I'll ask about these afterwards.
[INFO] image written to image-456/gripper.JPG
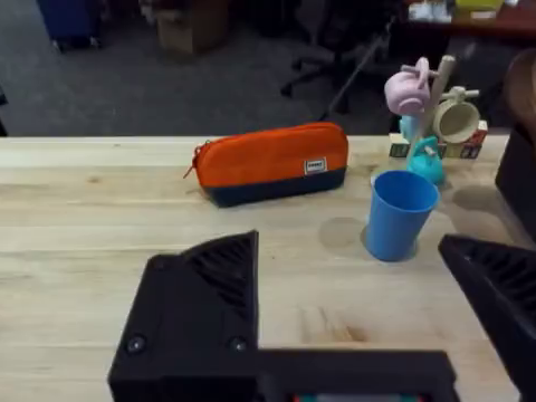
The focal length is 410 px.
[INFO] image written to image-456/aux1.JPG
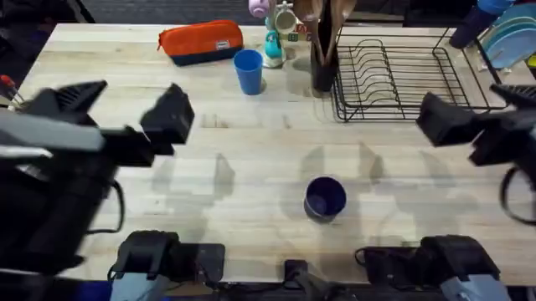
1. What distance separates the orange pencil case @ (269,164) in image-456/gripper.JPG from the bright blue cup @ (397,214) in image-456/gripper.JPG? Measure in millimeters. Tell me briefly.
Somewhere around 201 mm.
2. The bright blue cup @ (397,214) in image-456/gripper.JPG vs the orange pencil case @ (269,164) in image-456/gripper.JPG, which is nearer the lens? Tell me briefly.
the bright blue cup
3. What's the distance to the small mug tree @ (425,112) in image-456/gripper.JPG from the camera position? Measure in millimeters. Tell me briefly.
Roughly 560 mm from the viewpoint.
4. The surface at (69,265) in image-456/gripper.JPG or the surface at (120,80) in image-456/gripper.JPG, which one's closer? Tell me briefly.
The surface at (69,265) in image-456/gripper.JPG.
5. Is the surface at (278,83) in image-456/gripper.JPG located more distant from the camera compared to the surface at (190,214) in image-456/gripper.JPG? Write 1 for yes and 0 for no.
1
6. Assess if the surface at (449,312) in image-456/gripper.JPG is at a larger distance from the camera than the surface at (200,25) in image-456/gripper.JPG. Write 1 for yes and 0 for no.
0
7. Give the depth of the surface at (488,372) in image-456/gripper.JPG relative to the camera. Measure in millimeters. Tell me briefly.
432 mm or so.
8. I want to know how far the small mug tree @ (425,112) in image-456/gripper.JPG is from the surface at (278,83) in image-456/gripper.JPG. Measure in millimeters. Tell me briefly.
About 2466 mm, straight-line.
